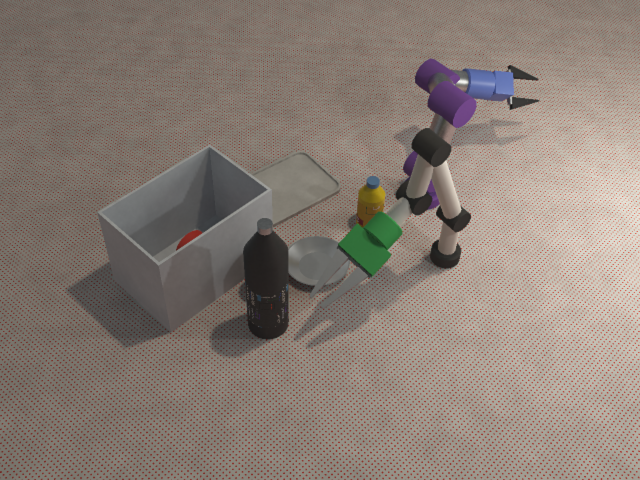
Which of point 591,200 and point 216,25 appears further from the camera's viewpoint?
point 216,25

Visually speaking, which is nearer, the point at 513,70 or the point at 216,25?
the point at 513,70

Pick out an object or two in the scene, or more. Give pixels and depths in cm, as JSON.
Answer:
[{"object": "bottle", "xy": [369, 200], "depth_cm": 188.5}]

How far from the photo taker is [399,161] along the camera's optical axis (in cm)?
212.7

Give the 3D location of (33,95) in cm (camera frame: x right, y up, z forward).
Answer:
(-79.2, 39.9, 227.1)

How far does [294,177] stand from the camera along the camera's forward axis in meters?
2.07

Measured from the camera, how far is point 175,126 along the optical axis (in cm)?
219.8

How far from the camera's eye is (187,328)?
5.760 ft

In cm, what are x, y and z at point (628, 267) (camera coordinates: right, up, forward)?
(71.4, -6.4, 190.3)

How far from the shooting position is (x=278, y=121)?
87.51 inches

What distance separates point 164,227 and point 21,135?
582mm

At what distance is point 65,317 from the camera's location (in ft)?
5.80

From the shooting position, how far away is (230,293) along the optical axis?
5.979ft

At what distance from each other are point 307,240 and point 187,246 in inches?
14.54

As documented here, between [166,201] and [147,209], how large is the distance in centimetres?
5.2

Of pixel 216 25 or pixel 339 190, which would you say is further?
pixel 216 25

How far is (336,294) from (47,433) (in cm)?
62.1

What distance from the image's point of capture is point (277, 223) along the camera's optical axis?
1.96 meters
